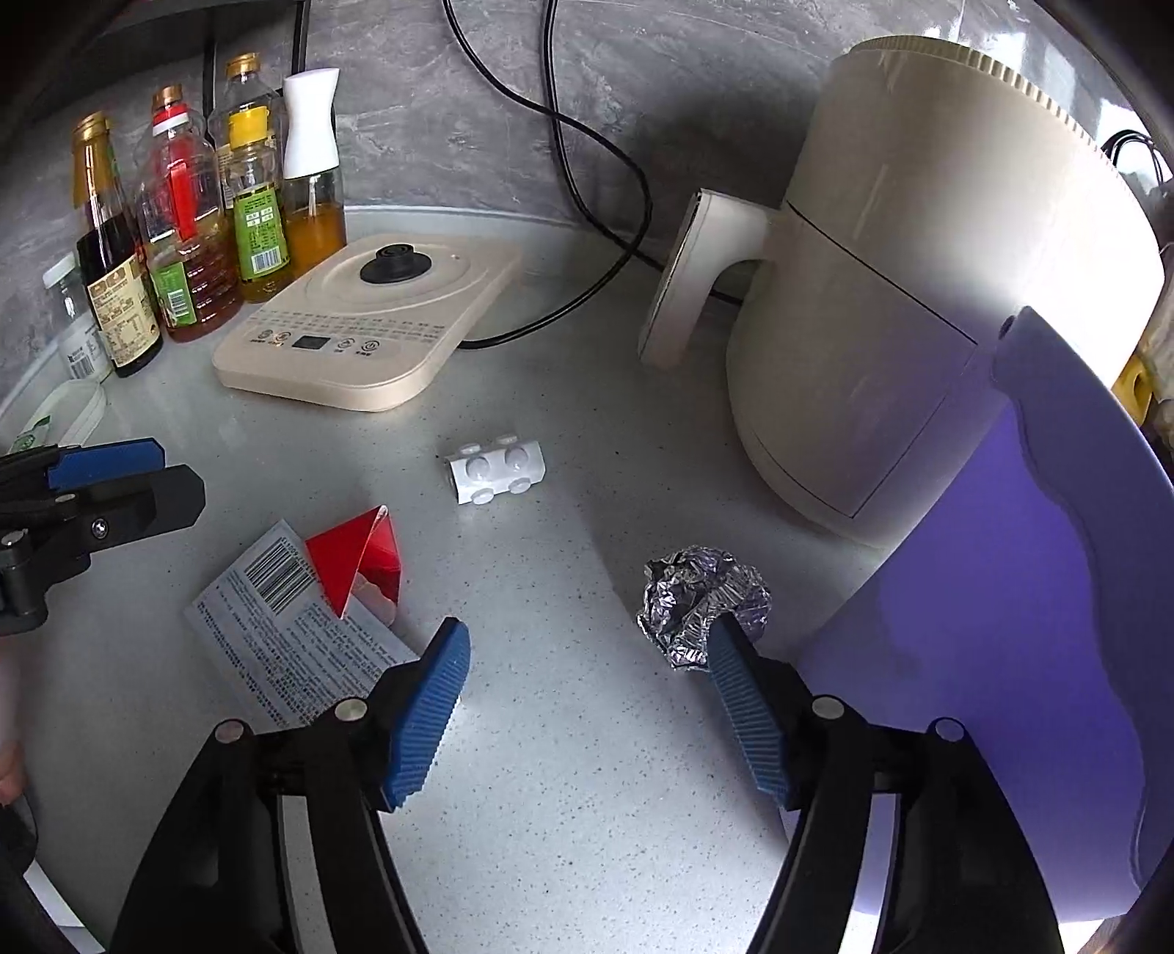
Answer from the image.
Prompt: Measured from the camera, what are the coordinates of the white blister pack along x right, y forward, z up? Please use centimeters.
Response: (-3.8, 19.5, 1.4)

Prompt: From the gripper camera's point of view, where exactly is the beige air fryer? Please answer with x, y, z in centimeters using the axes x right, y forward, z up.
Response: (12.4, 12.1, 7.8)

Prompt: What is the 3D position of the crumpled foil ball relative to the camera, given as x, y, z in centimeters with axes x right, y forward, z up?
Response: (4.0, 15.6, -3.3)

